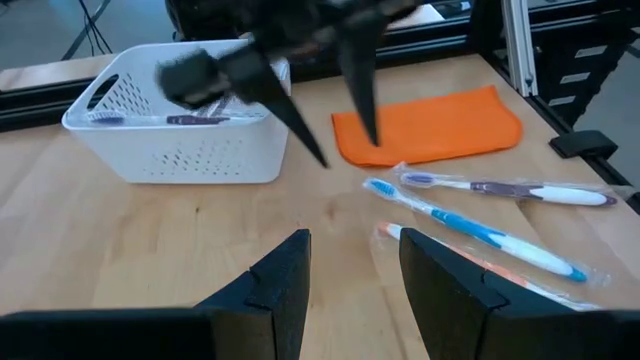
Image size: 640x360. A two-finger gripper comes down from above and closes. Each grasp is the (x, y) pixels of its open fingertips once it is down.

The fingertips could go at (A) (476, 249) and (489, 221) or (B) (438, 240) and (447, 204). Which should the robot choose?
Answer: A

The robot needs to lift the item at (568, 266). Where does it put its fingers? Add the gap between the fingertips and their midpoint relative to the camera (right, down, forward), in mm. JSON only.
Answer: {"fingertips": [[481, 255], [490, 218]], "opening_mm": 39, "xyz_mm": [137, 44, 270]}

